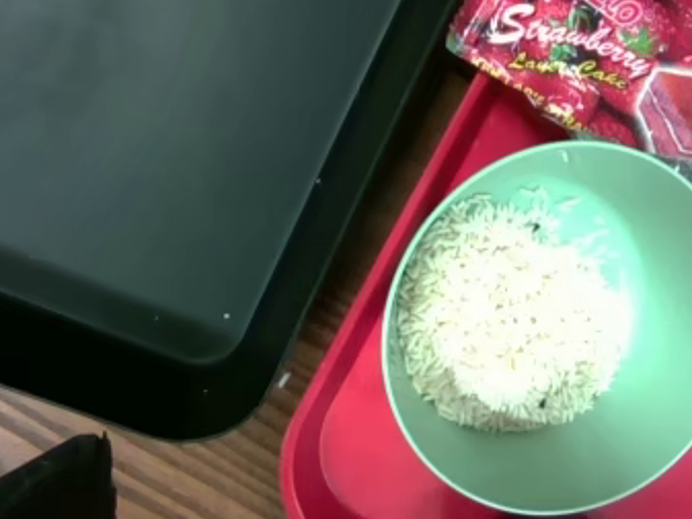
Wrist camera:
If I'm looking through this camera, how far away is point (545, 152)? 0.189 m or so.
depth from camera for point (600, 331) Maybe 0.237 m.
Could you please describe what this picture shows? A pale green bowl of white rice grains sits on a red tray beside a red strawberry layer cake wrapper, with a large black tray to the left.
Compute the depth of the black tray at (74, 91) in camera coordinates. That's 0.217 m.
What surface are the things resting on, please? They are on a brown surface with a wood-grain look.
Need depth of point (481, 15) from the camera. Close to 0.207 m.
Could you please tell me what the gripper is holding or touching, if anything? The gripper does not appear to be holding anything.
